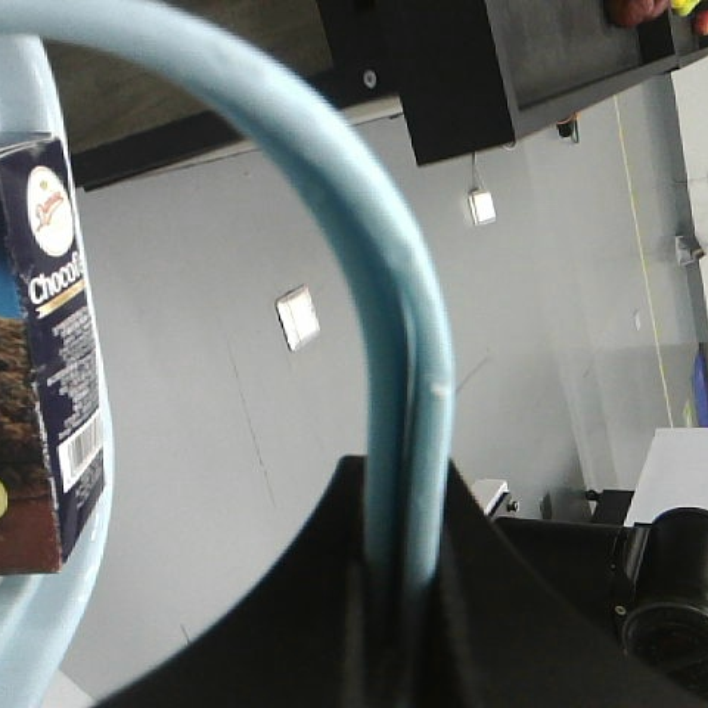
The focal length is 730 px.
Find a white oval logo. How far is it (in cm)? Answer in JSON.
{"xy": [47, 198], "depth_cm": 18.8}
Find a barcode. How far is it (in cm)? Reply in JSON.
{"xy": [77, 453], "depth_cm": 20.2}
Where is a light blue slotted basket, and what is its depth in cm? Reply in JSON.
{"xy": [362, 213], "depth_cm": 7.9}
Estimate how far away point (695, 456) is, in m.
2.920
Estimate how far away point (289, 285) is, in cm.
153.3
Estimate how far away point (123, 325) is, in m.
1.169
